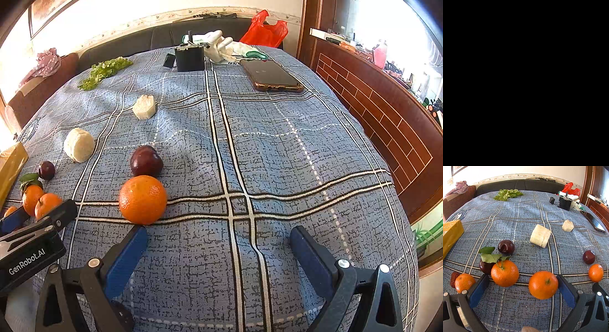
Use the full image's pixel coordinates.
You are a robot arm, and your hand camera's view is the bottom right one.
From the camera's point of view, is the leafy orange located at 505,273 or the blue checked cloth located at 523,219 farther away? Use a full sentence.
As for the blue checked cloth located at 523,219 and the leafy orange located at 505,273, the farther away is the blue checked cloth.

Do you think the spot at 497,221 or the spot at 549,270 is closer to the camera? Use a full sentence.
Of the spot at 497,221 and the spot at 549,270, the lower depth value goes to the spot at 549,270.

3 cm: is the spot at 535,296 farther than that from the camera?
Yep.

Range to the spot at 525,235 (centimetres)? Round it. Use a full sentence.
Seen from the camera, the spot at 525,235 lies at a depth of 16 cm.

